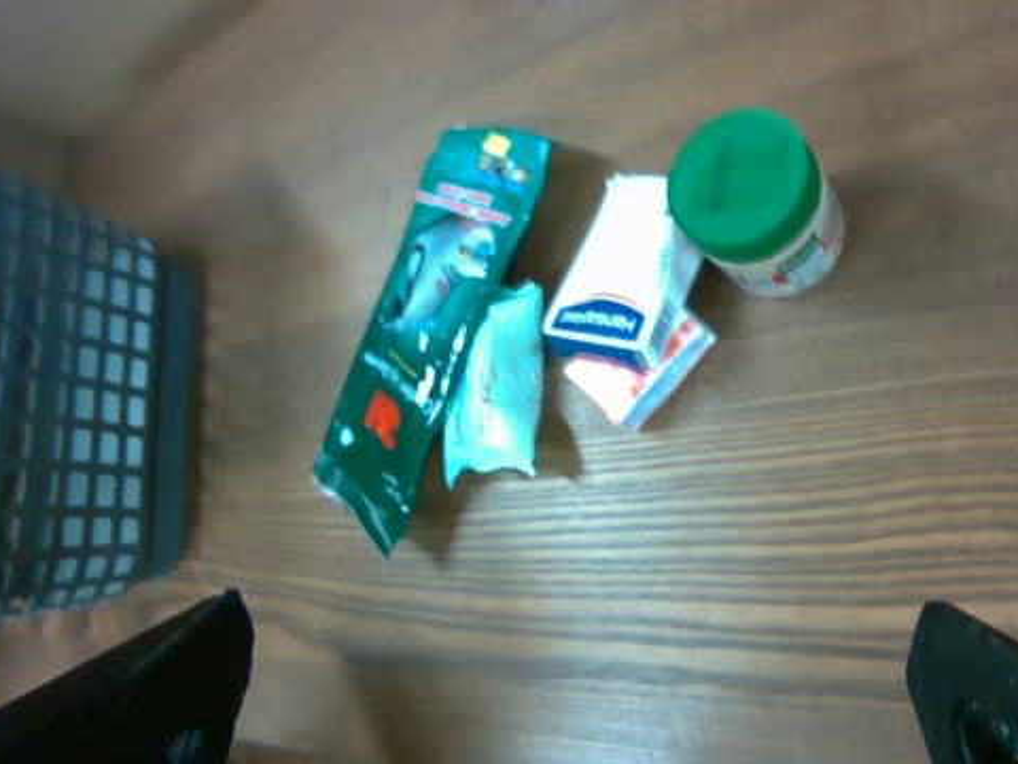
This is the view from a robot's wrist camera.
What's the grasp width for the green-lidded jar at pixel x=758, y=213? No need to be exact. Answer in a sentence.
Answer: A grasp on the green-lidded jar at pixel x=758, y=213 requires a jaw opening of about 6 centimetres.
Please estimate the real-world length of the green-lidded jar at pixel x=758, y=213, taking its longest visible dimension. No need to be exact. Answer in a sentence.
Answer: The estimate for the length of the green-lidded jar at pixel x=758, y=213 is 9 centimetres.
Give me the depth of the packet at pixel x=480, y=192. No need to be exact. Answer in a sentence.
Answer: The z-distance from the camera to the packet at pixel x=480, y=192 is 46 centimetres.
